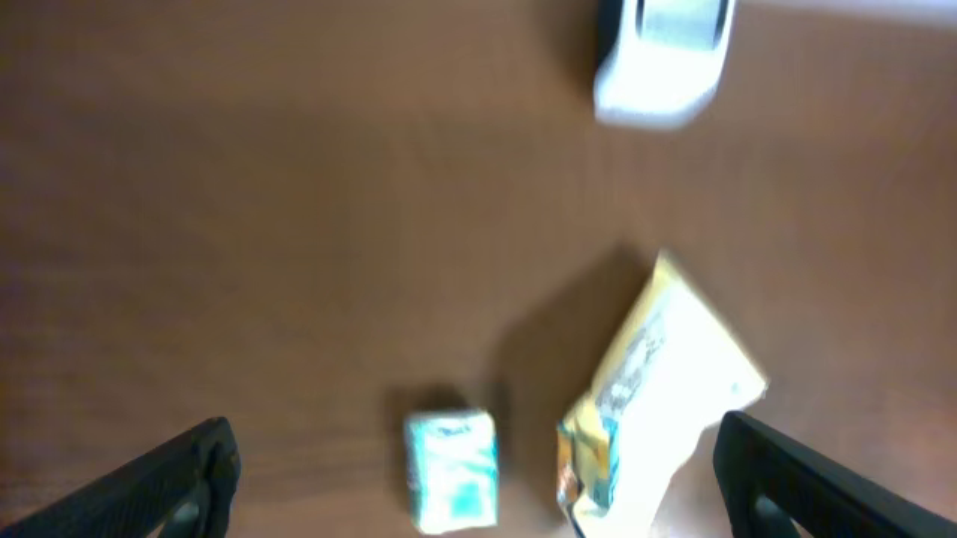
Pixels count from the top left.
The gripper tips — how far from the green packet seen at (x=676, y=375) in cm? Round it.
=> 27
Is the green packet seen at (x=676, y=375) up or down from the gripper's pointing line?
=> down
